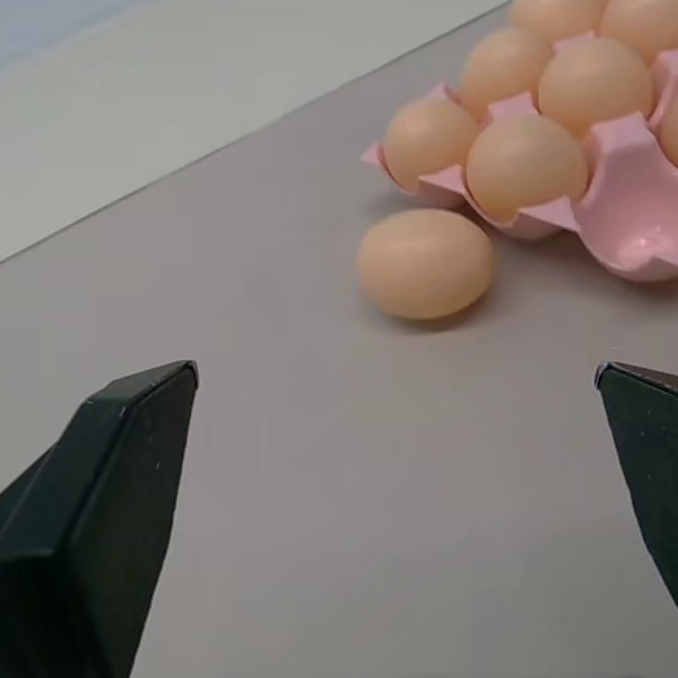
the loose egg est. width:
0.050 m
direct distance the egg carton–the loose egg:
0.081 m
